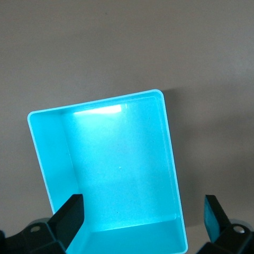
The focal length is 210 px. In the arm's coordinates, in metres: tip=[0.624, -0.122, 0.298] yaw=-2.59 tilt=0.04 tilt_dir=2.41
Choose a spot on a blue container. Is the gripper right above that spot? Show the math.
Blue container: pixel (49, 159)
Spot straight below the gripper: (150, 140)
Error right in the image ≈ -0.194 m
Error up in the image ≈ -0.018 m
Image right, in the arm's axes = (cos(yaw), sin(yaw)) = (cos(-2.59), sin(-2.59)) = (-0.852, -0.524)
Image up, in the arm's axes = (-sin(yaw), cos(yaw)) = (0.524, -0.852)
Move = error right * image right + error up * image up = -0.194 * (-0.852, -0.524) + (-0.018) * (0.524, -0.852) = (0.156, 0.117) m
New position = tip + move = (0.624, -0.122) + (0.156, 0.117) = (0.780, -0.005) m
Length of the move = sqrt(0.156^2 + 0.117^2) = 0.195 m
Lined up (within 0.02 m)? 0.195 >= 0.02, so no
